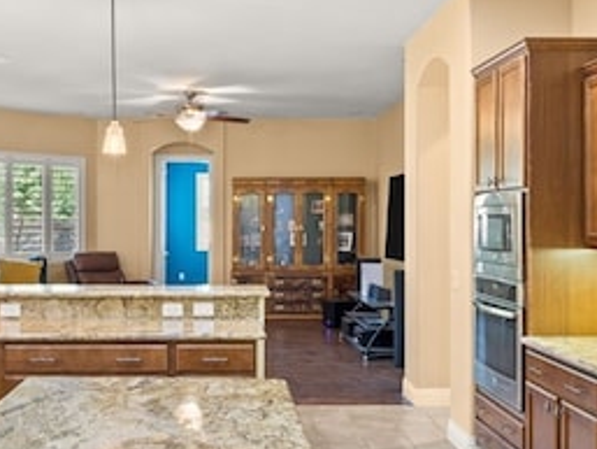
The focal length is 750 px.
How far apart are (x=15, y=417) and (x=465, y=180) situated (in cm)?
341

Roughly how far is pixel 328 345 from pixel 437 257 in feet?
10.6

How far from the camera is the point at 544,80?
391 cm

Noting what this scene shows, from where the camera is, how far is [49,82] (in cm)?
756

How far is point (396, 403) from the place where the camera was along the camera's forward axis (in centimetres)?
614

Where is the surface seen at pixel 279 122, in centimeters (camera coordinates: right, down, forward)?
(-30, -148, 1073)

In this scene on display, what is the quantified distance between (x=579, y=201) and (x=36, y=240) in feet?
25.1

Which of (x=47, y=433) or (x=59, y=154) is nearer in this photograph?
(x=47, y=433)

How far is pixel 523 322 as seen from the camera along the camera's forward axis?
3.97 meters

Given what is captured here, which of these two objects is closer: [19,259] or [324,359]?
[324,359]

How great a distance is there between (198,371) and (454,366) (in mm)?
1932

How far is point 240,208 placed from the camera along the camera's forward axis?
1039 cm

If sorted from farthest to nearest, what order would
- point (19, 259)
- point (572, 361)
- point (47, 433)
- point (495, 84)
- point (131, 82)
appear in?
point (19, 259)
point (131, 82)
point (495, 84)
point (572, 361)
point (47, 433)

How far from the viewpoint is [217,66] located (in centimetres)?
697

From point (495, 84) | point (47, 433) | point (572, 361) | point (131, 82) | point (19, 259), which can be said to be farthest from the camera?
point (19, 259)

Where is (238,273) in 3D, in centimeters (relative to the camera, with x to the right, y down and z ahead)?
(-87, 66, 1038)

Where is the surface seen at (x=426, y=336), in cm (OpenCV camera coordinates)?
(97, 85, 597)

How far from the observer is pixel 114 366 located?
3.87 meters

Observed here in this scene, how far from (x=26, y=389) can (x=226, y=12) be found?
10.9ft

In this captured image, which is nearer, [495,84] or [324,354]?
[495,84]

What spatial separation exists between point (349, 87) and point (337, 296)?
3275mm

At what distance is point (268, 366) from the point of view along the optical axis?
7.50m

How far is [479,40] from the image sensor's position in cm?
469
